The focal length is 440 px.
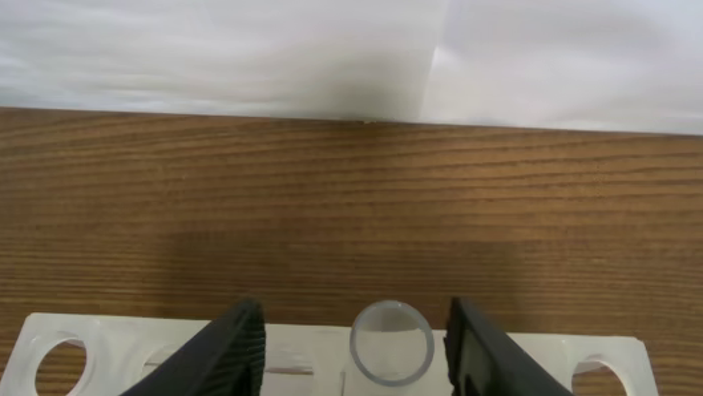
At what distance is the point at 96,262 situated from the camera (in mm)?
233

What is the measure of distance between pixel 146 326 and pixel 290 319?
0.320 feet

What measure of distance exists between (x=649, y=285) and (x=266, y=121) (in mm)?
236

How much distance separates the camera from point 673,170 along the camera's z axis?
25.7 cm

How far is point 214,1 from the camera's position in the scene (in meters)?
0.21

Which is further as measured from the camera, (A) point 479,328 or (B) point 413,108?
(B) point 413,108

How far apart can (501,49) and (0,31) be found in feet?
0.88

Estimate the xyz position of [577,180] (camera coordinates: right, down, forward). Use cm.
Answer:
(13.4, -1.1, 25.5)

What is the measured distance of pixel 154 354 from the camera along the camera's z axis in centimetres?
12.6

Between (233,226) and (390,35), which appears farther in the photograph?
(233,226)

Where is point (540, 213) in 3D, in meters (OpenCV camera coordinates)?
(0.107, 0.009, 0.245)

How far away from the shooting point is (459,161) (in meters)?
0.26

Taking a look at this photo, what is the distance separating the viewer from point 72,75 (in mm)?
260

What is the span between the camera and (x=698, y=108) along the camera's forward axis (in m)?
0.25

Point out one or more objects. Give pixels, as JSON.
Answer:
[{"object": "white rack", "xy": [63, 344]}]

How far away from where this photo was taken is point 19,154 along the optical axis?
0.27 metres

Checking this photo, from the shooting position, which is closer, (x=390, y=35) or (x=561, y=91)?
(x=390, y=35)

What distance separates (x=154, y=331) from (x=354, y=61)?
0.551ft
